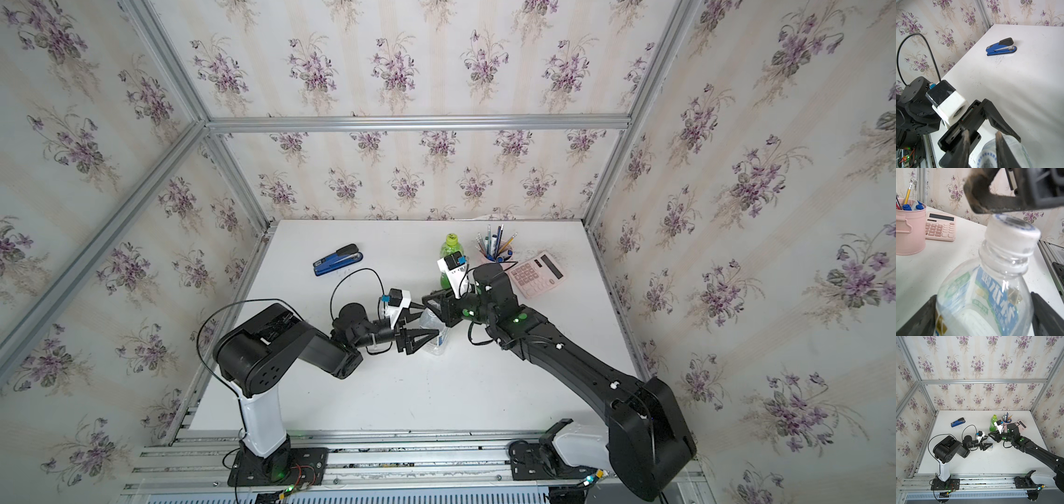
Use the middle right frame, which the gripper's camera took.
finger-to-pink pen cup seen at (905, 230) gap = 26 centimetres
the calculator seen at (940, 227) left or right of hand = Left
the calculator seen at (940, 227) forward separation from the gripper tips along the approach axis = 33 centimetres
